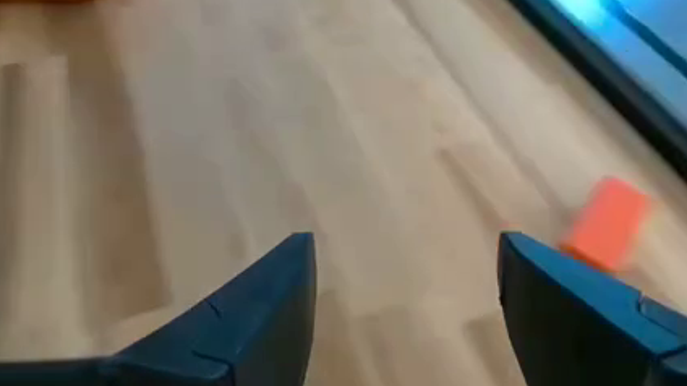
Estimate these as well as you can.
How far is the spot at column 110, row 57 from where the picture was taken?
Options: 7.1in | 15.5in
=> 15.5in
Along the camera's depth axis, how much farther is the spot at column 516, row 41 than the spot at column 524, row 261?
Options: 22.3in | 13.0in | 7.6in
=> 13.0in
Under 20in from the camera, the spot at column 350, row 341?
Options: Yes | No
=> Yes
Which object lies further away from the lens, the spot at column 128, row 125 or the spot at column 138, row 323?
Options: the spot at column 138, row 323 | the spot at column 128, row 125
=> the spot at column 128, row 125
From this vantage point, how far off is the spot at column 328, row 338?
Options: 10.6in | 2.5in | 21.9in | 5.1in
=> 10.6in
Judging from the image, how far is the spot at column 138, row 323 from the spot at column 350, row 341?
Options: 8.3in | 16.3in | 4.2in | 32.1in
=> 4.2in
